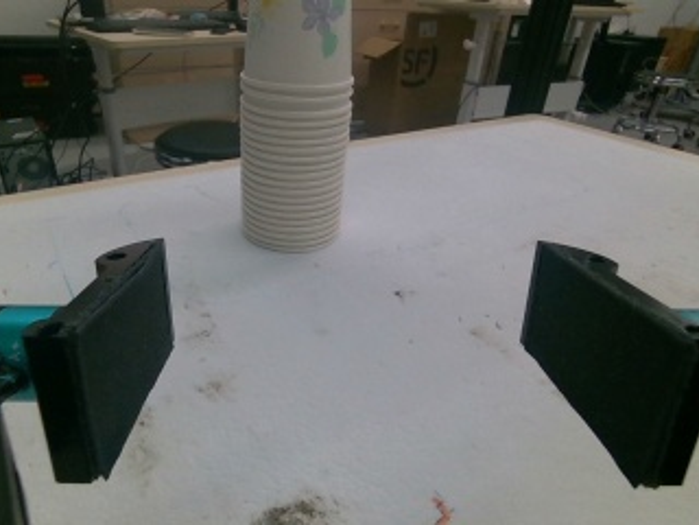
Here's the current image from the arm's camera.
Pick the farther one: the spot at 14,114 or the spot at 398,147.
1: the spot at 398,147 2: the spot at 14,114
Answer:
2
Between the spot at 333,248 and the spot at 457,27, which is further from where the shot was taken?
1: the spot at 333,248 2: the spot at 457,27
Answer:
2
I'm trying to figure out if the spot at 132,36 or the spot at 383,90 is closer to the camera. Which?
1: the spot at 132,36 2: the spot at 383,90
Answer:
1
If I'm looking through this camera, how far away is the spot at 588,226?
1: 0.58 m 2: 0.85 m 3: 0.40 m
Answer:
3
